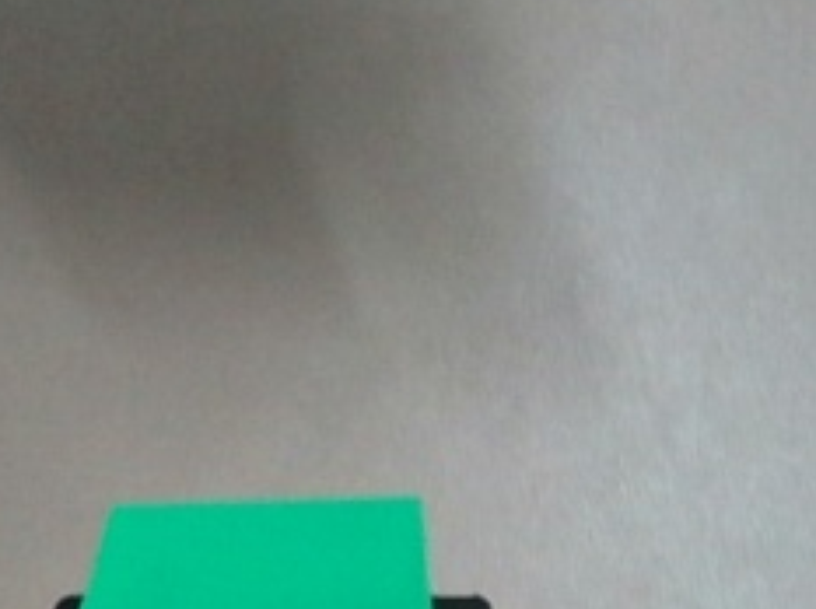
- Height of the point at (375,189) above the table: 0.000 m.
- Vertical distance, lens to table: 0.245 m.
